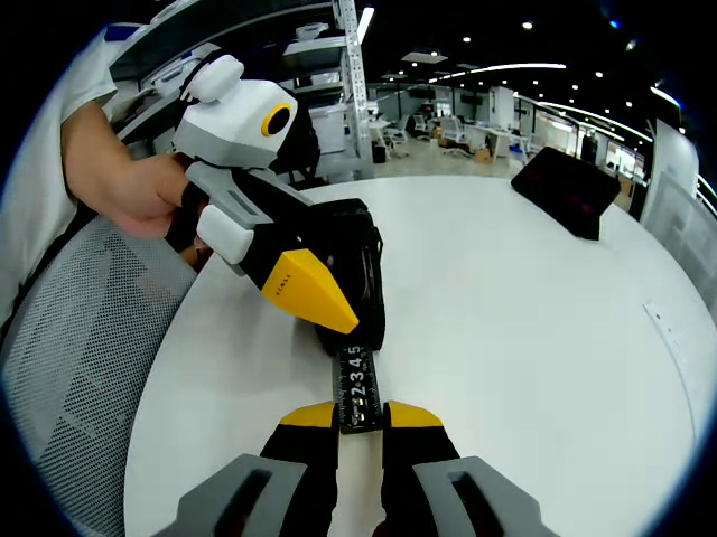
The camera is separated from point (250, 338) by 17.8 cm.
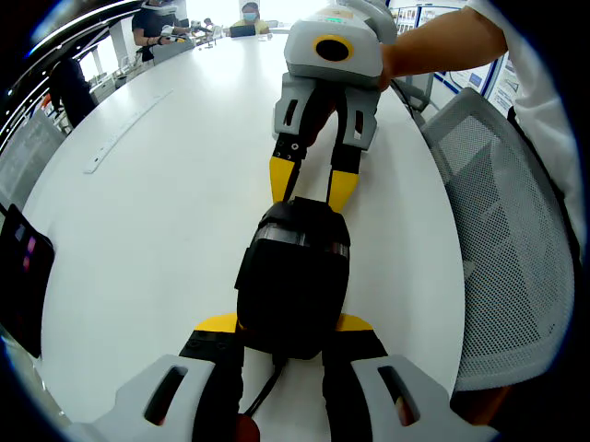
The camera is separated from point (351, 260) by 16.9 cm.
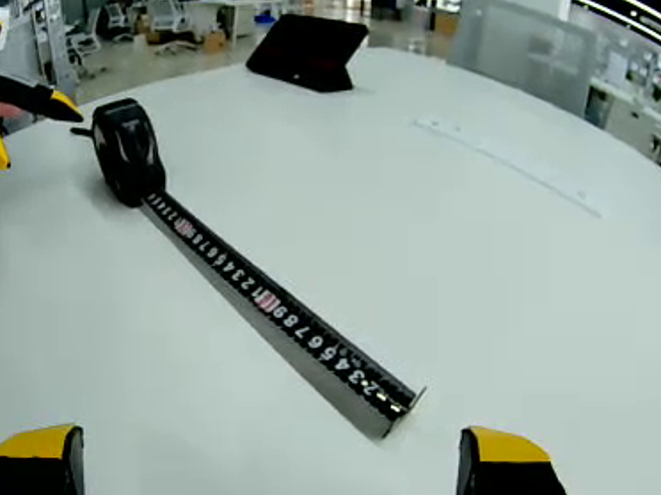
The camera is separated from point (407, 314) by 22.8 cm.
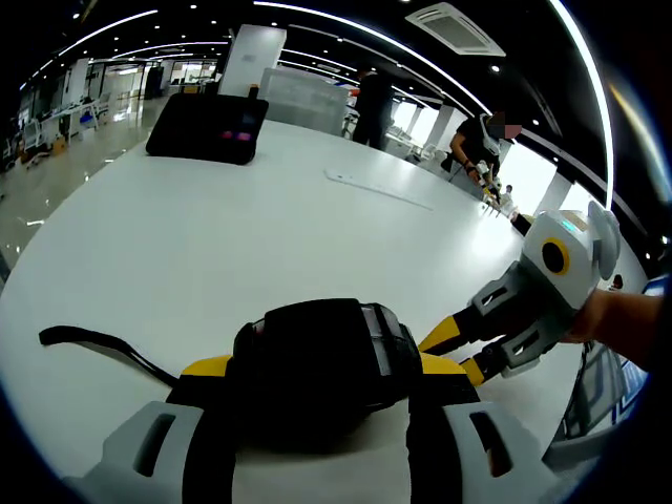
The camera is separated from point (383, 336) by 7.8 cm.
